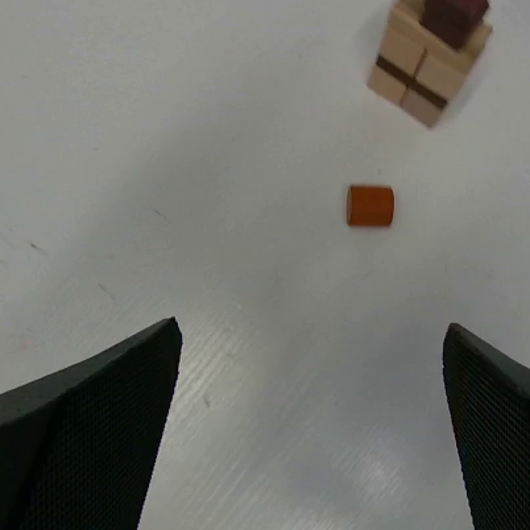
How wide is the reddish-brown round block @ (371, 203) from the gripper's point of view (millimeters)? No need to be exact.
32
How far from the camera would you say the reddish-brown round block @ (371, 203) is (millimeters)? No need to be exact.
358
